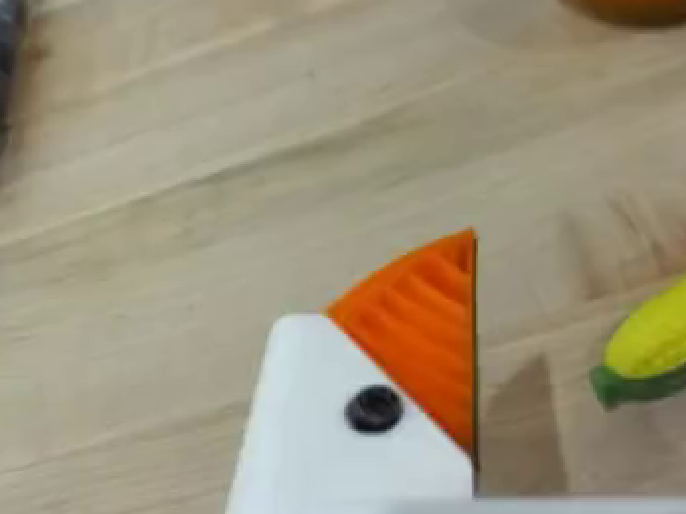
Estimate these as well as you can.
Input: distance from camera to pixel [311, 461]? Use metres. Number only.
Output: 0.104
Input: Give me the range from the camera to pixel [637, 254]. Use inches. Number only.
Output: 8.0
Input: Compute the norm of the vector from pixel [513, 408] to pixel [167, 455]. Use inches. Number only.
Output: 4.3
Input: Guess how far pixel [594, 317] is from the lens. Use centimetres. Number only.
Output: 20.1
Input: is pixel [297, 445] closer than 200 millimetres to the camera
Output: yes
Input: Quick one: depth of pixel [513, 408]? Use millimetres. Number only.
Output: 207
